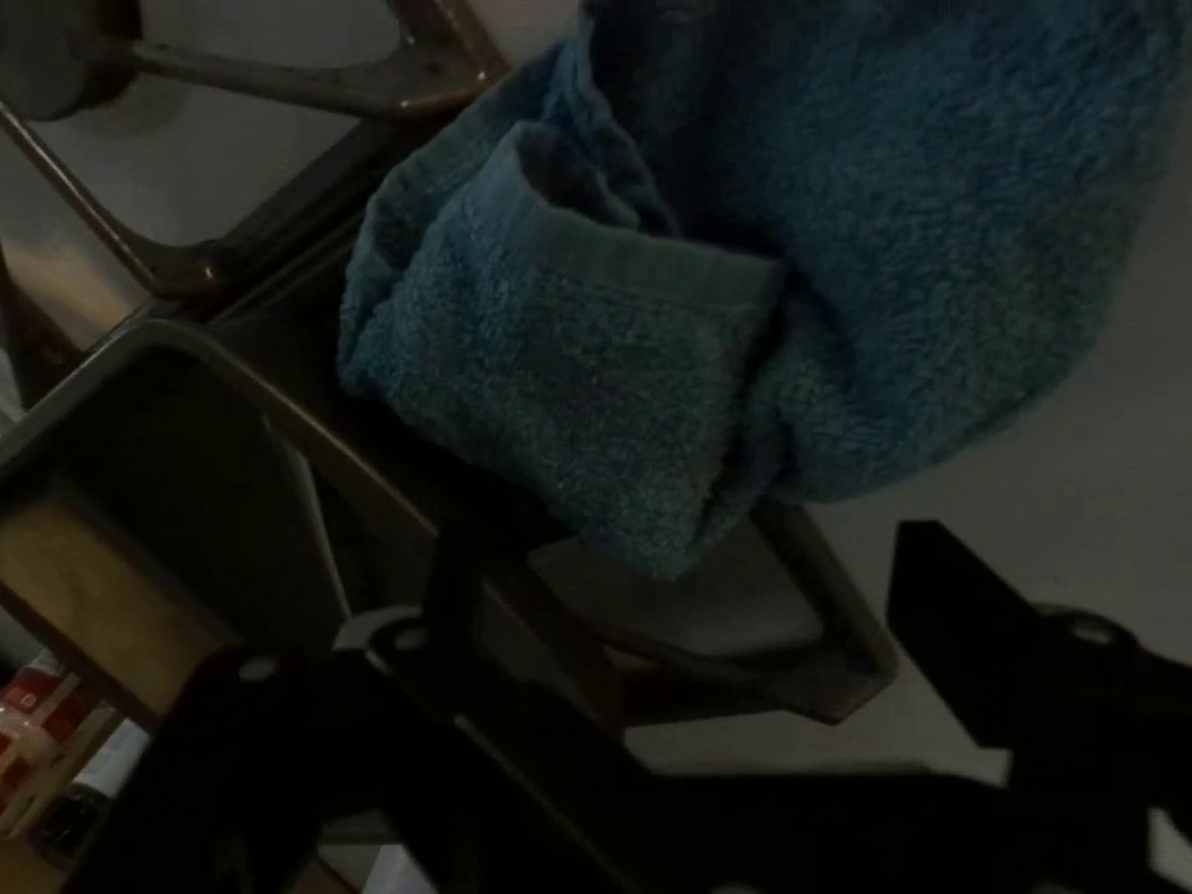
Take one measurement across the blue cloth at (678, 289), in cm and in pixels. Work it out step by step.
Real size ≈ 17.4 cm
Endpoints: (345, 289), (1113, 289)
Size in pixels = 1113 - 345 = 768 px
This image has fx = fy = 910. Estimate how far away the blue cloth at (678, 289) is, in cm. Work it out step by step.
Depth = focal length × real size / size in pixels = 910 × 17.4 / 768 = 20.6 cm
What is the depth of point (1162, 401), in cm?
22.0
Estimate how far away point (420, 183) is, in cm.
22.4
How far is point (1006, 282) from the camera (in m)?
0.183
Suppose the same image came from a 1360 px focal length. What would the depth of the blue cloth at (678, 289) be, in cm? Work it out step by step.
Depth = focal length × real size / size in pixels = 1360 × 17.4 / 768 = 30.8 cm
